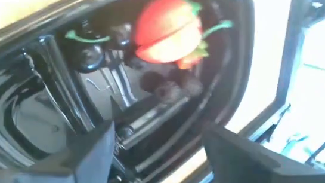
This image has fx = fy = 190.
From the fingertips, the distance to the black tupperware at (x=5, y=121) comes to 10 cm.
